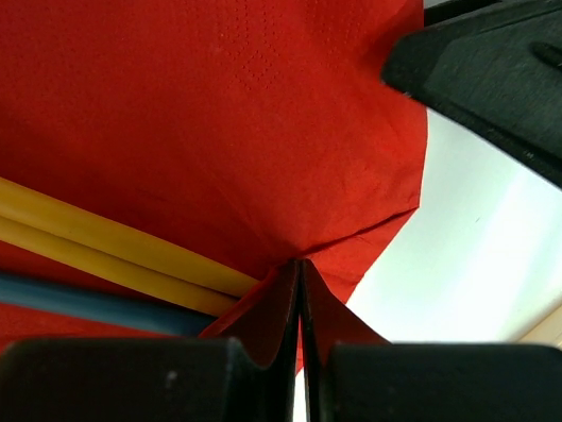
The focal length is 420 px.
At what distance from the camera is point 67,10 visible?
8.6 cm

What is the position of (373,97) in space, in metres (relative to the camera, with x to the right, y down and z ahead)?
(0.030, -0.036, 0.132)

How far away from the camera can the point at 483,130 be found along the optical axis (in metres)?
0.10

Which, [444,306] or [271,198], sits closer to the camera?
[271,198]

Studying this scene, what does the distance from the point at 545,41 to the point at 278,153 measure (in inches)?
2.79

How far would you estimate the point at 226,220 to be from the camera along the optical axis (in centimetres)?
12.2

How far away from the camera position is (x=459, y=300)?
0.742ft

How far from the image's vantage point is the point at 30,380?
0.109 feet

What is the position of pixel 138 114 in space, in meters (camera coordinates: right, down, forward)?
(-0.033, -0.022, 0.099)

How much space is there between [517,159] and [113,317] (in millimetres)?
110

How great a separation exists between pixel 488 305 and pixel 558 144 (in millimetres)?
175

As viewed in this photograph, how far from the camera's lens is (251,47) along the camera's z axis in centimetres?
10.5

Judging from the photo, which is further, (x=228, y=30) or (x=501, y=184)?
(x=501, y=184)

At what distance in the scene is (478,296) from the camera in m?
0.23

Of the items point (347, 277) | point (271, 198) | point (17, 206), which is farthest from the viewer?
point (347, 277)

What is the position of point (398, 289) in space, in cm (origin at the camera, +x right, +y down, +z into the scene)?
(5.6, 3.7, 19.3)

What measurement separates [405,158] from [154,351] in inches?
5.11

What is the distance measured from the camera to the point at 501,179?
0.662ft

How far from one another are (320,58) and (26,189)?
7.9 cm

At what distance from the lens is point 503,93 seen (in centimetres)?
9.9

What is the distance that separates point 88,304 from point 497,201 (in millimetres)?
191

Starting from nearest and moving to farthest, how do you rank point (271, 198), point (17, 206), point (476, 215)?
1. point (17, 206)
2. point (271, 198)
3. point (476, 215)

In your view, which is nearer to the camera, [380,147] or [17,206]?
[17,206]
